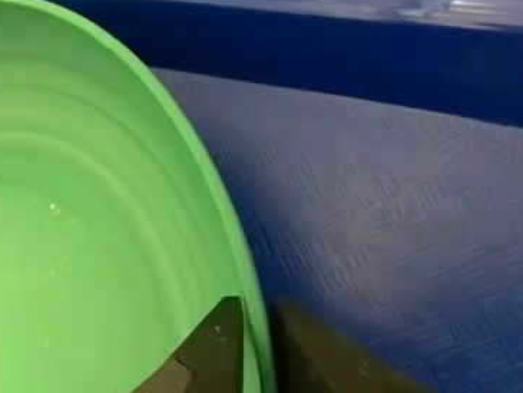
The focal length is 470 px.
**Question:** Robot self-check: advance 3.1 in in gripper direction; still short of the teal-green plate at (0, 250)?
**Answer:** No

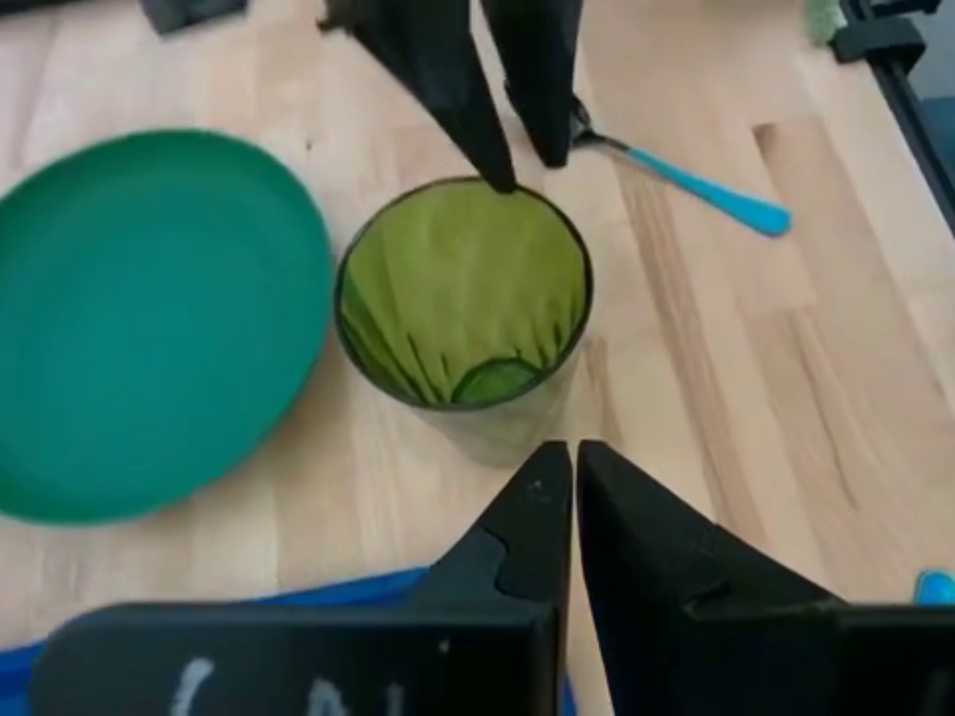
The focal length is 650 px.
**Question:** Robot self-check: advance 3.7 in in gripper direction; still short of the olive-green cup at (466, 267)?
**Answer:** Yes

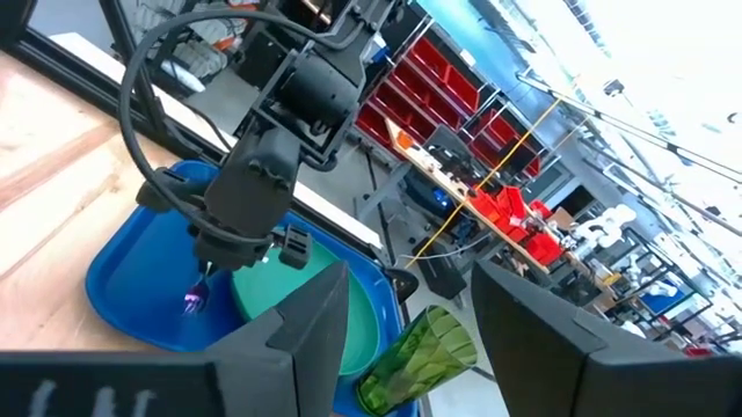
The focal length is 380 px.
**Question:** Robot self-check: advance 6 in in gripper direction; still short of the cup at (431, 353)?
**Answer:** Yes

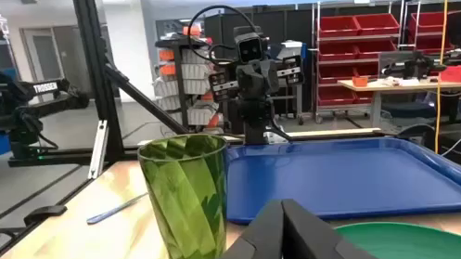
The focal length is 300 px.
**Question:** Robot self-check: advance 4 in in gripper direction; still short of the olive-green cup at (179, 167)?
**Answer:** Yes

